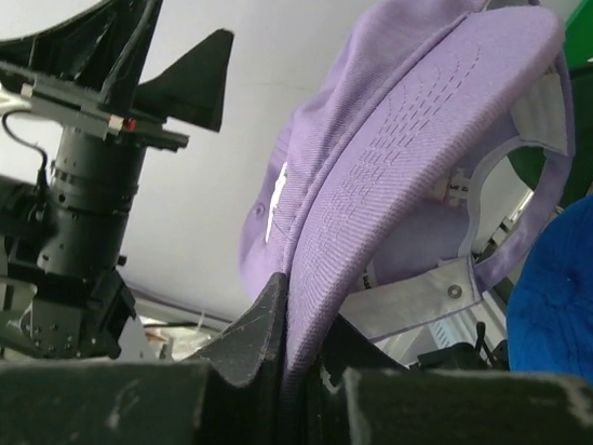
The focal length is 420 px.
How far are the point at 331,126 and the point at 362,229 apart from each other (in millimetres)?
53

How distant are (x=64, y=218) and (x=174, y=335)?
50.0 cm

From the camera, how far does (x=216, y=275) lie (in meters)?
0.733

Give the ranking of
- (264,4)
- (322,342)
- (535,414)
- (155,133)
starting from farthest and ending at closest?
(264,4) > (155,133) > (322,342) > (535,414)

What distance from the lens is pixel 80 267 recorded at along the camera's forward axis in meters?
0.313

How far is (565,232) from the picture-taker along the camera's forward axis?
22.3cm

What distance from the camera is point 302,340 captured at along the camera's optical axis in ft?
0.280

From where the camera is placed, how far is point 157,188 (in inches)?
25.65

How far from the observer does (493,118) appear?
84mm

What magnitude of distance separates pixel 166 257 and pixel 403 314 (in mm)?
598

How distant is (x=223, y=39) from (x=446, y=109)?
0.274m

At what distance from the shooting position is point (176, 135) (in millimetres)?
310

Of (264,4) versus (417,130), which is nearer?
(417,130)

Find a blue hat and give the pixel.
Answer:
(592, 307)

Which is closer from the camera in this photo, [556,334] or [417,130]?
[417,130]

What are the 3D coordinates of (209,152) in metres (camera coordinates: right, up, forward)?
(-0.129, 0.103, 0.627)

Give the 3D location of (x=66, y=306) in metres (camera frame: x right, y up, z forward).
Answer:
(-0.172, -0.063, 0.318)

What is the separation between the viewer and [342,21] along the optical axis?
54.9 centimetres

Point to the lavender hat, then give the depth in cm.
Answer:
(414,156), 9.0 cm
